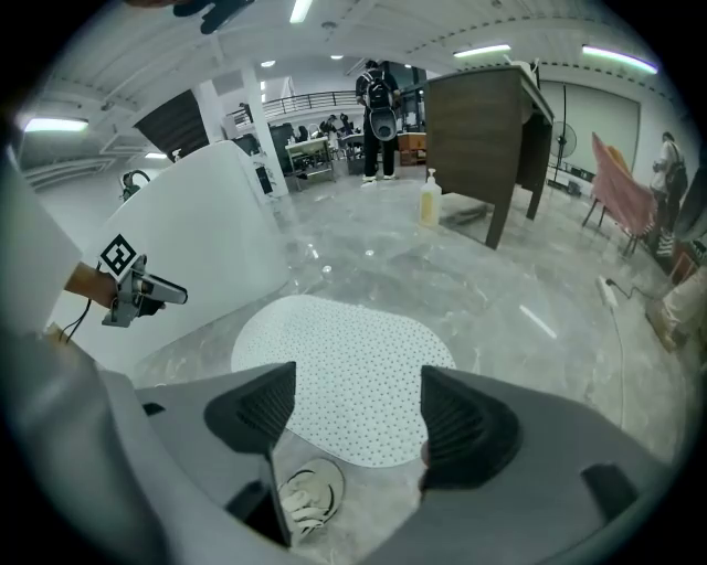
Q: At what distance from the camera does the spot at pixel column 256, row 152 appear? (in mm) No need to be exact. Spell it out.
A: two thousand one hundred thirty-one millimetres
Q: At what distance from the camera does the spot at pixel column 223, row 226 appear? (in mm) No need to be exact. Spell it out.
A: four hundred forty-two millimetres
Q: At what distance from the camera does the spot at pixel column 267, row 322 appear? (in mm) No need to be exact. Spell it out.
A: five hundred thirty-four millimetres
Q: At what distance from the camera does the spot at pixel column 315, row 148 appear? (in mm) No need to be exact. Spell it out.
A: two thousand three hundred three millimetres
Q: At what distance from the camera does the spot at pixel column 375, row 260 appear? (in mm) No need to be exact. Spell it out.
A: six hundred ninety-nine millimetres
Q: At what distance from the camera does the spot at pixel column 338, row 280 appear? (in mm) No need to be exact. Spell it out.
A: six hundred forty-one millimetres
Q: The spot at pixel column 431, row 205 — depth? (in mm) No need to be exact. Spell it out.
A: seven hundred sixty-eight millimetres
